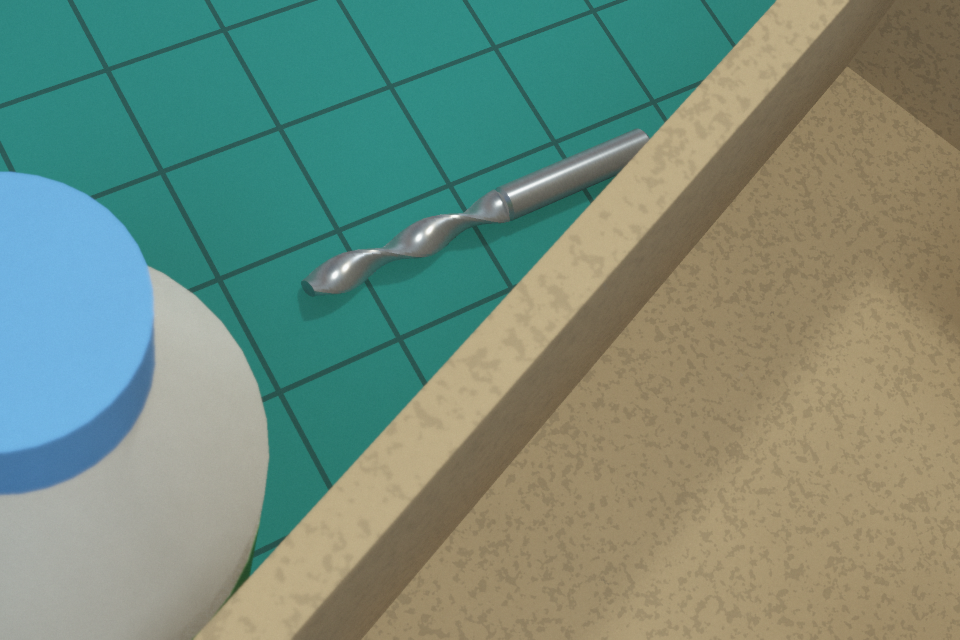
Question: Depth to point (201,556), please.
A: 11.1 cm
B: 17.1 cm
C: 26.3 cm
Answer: B

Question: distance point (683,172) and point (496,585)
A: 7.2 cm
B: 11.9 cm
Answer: B

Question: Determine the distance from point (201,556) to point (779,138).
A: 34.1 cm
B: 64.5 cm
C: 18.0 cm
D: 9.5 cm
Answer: C

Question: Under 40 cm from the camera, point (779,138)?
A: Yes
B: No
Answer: A

